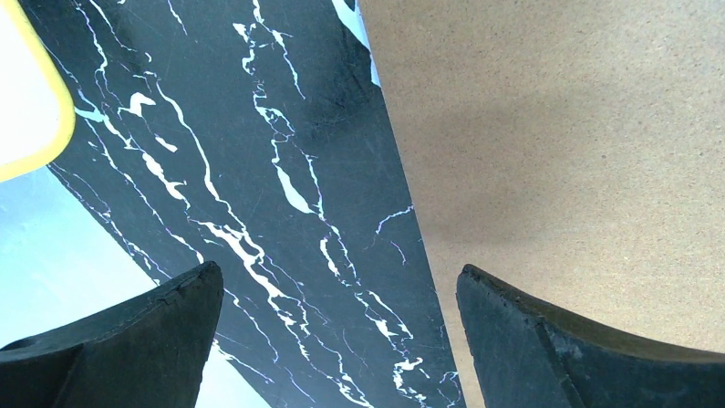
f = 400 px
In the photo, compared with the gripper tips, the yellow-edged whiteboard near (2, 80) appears higher.
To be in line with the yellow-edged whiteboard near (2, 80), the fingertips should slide 120 millimeters to the left.
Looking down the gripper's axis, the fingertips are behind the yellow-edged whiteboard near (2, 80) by 45 millimeters.
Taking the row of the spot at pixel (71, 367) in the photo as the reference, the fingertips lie above it.
